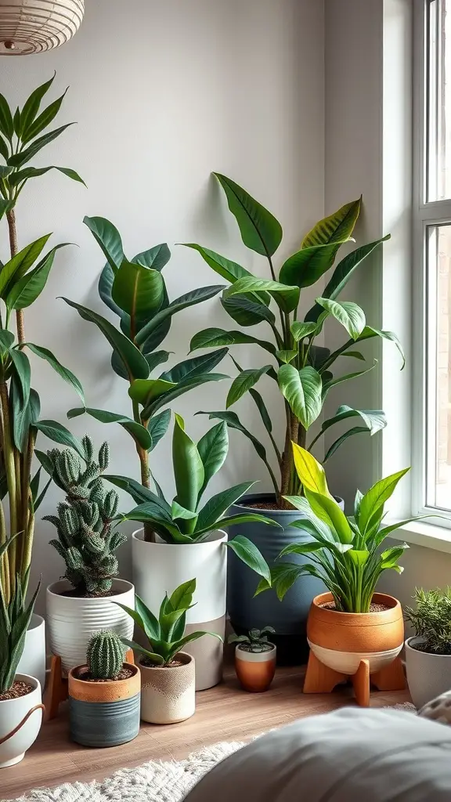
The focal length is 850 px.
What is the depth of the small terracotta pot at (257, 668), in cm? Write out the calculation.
Endpoints: (254, 649), (254, 692)
Physical span ≈ 13.4 cm
Span in the image = 692 - 649 = 43 px
Depth = focal length × physical span / span in the image = 850 × 13.4 / 43 = 264.9 cm
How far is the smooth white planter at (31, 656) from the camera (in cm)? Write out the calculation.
Endpoints: (33, 614), (43, 690)
Physical span ≈ 22.0 cm
Span in the image = √((43 - 33)² + (690 - 614)²) = 77 px
Depth = focal length × physical span / span in the image = 850 × 22.0 / 77 = 242.9 cm
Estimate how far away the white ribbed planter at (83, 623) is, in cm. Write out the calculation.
Endpoints: (66, 580), (66, 673)
Physical span ≈ 27.2 cm
Span in the image = 673 - 580 = 93 px
Depth = focal length × physical span / span in the image = 850 × 27.2 / 93 = 248.6 cm
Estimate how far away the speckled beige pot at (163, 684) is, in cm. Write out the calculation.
Endpoints: (177, 653), (177, 723)
Physical span ≈ 20.1 cm
Span in the image = 723 - 653 = 70 px
Depth = focal length × physical span / span in the image = 850 × 20.1 / 70 = 244.1 cm
